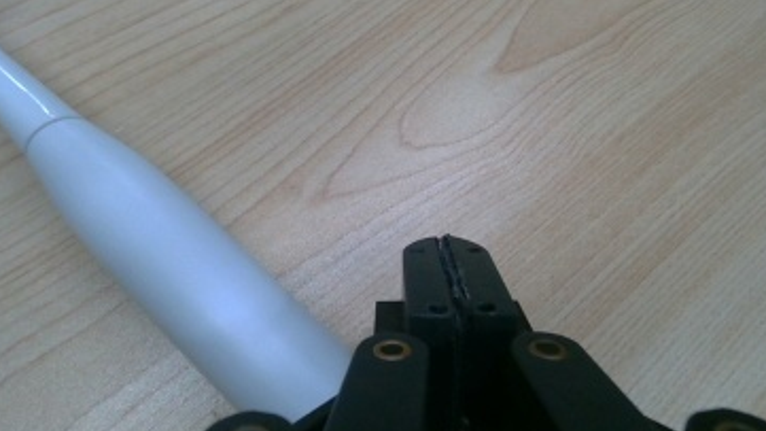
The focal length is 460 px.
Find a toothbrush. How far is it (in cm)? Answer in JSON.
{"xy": [196, 274], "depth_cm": 10.3}
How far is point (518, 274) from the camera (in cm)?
12.6
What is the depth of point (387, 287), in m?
0.12
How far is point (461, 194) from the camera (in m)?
0.13
